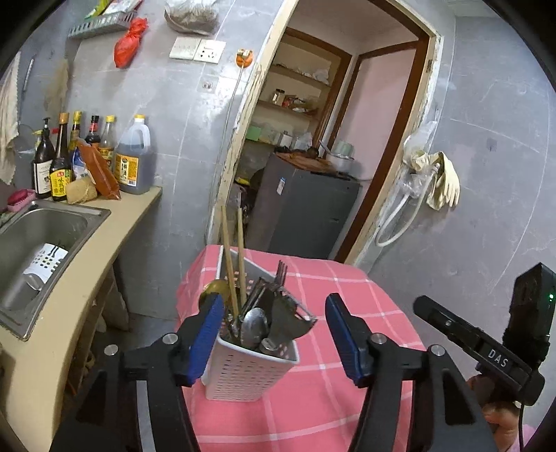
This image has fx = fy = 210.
What's the camera depth reading for pixel <229, 364> (millimetres)? Roughly is fine.
Answer:
150mm
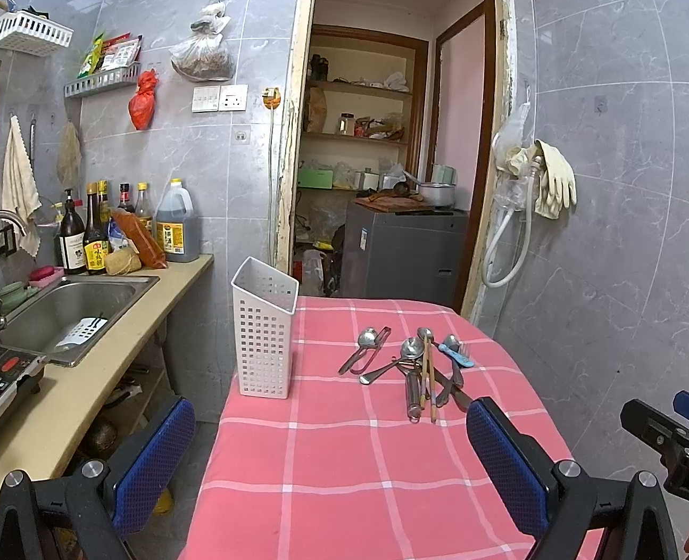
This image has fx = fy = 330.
What's the camera depth reading for pixel <421, 71> (millimetres)? Roughly is fine.
Answer:
1936mm
